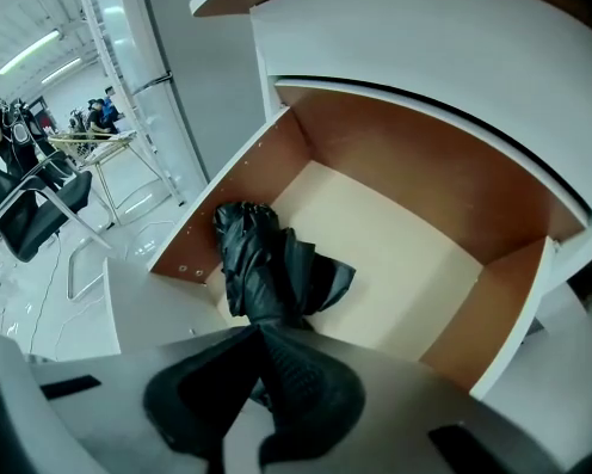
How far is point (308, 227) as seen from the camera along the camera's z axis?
223mm

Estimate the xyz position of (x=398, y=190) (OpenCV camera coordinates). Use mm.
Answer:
(111, -49, 184)

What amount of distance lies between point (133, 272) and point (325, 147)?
27.2cm

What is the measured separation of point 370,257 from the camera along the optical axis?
19.3cm

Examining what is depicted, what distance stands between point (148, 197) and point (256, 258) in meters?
1.425

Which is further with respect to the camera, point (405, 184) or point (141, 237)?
point (141, 237)

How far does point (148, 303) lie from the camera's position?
144mm

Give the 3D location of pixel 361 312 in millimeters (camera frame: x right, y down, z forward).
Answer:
(69, 78, 182)

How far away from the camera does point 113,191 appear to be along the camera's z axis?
111.5cm

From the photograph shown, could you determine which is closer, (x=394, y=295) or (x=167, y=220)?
(x=394, y=295)

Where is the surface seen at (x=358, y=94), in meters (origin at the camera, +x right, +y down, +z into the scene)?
(0.051, -0.105, 0.115)

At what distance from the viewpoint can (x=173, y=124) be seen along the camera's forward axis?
33.7cm

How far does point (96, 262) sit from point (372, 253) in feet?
4.516

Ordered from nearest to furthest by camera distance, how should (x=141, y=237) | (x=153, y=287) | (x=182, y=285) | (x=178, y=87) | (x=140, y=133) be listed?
(x=153, y=287)
(x=182, y=285)
(x=178, y=87)
(x=140, y=133)
(x=141, y=237)

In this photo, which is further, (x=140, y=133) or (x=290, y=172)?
(x=140, y=133)

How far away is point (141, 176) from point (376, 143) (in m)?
1.910

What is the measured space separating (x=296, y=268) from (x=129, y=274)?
18.3cm

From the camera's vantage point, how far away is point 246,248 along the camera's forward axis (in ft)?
0.540

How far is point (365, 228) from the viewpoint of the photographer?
20.4cm

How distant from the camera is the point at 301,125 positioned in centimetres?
19.9

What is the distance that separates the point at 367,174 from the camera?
0.202 m

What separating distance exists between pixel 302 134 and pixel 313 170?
0.051m

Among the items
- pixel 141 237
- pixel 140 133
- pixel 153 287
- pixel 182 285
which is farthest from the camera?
pixel 141 237
